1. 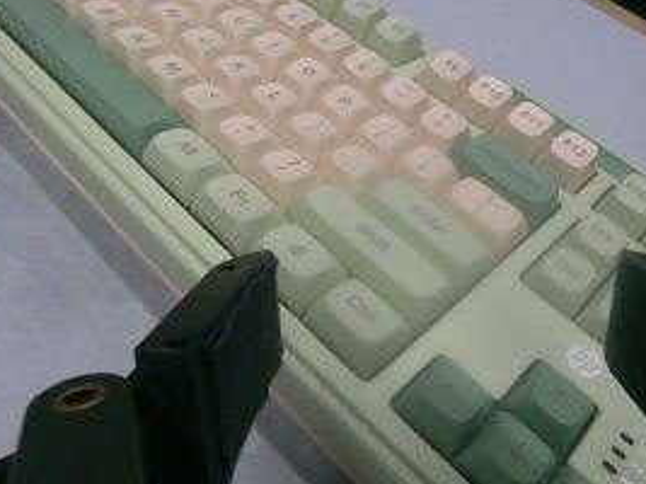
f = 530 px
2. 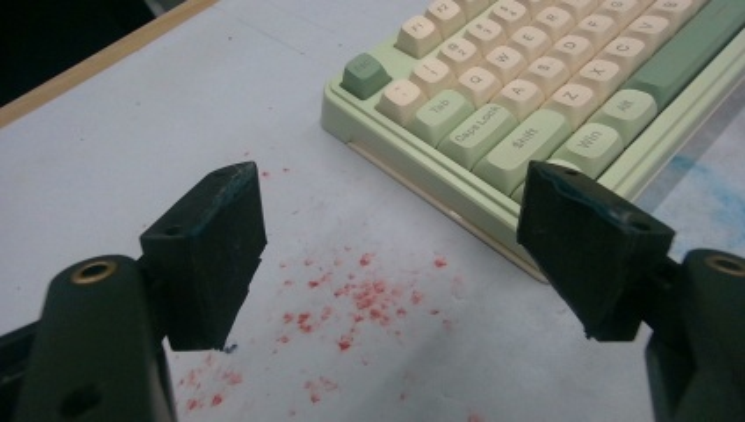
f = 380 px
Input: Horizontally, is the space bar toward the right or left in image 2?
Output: right
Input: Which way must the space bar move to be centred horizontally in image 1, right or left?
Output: right
